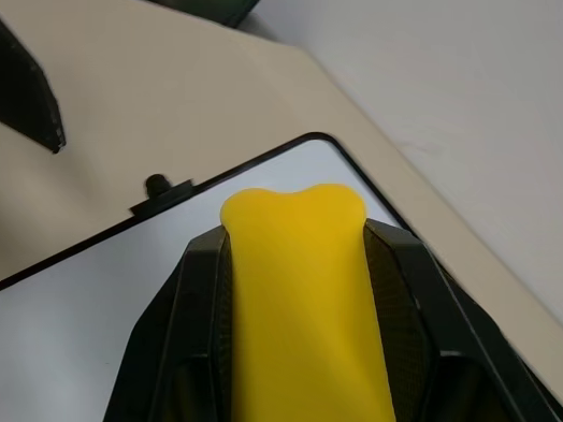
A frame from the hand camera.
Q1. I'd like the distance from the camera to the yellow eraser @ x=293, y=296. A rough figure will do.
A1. 4 inches

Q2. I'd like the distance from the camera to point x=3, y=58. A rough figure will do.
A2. 6 inches

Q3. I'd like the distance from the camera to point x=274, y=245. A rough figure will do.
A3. 4 inches

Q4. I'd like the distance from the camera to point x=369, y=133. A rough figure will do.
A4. 25 inches

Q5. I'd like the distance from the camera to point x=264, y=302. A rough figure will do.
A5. 3 inches

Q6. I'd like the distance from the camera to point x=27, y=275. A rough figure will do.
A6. 7 inches

